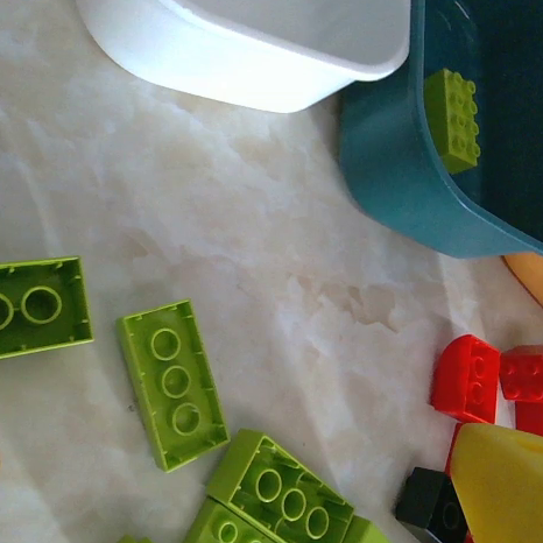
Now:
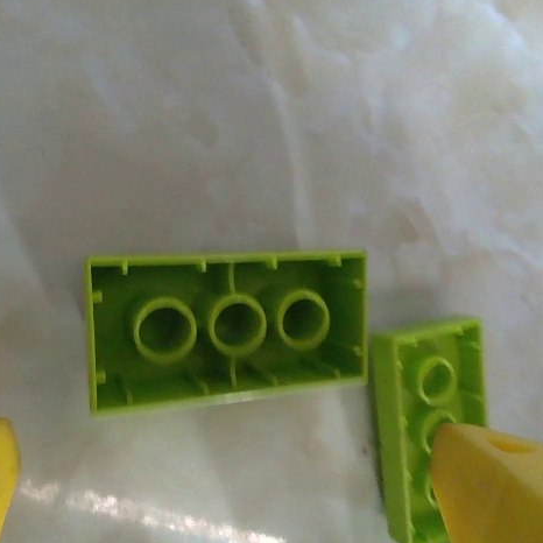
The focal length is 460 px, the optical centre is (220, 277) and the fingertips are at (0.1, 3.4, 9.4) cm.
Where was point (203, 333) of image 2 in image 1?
out of view
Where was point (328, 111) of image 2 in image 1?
[63, 177]
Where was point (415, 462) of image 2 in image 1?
[161, 404]
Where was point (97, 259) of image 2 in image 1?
out of view
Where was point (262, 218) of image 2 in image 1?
[23, 250]
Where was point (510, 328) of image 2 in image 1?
[233, 309]
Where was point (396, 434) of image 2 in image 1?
[139, 383]
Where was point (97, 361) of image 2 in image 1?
out of view
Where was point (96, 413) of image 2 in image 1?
out of view
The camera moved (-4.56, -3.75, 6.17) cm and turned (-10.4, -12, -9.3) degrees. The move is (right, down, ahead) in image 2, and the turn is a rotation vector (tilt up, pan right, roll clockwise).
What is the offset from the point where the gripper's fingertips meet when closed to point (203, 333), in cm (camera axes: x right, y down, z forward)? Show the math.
In image 1: out of view, so can't triangulate
Depth ≈ 10.1 cm
Right of the camera = (x − centre x) × depth / focal length = (203 − 220) × 10.1 / 460 = -0.4 cm
Down from the camera = (y − centre y) × depth / focal length = (333 − 277) × 10.1 / 460 = 1.2 cm
From the fingertips = (right, down, depth) − fingertips = (-0.4, 1.2, 10.1) − (0.1, 3.4, 9.4) = (-0.5, -2.2, 0.7) cm
Between the fingers? no
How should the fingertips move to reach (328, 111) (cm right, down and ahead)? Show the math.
In image 1: (63, 177)
Lens distortion: small
With the camera's turn undone = (63, 177) rotated by (10.4, 12, 9.3) degrees = (183, 75)
Disparity in x = 183 − 328 = -145 px
Pixels from centre = 183 − 220 = -37 px
Depth = (focal length × move right − pixels from centre × move ahead) / disparity = (460 × (-4.56) − (-37) × 6.17) / (-145) = (-2097.6 − (-228.29)) / (-145) = -1869.31 / (-145) = 12.9 cm
Right of the camera = (x − centre x) × depth / focal length = (328 − 220) × 12.9 / 460 = 3.0 cm
Down from the camera = (y − centre y) × depth / focal length = (111 − 277) × 12.9 / 460 = -4.7 cm
From the fingertips = (right, down, depth) − fingertips = (3.0, -4.7, 12.9) − (0.1, 3.4, 9.4) = (2.9, -8.1, 3.5) cm
Between the fingers? no
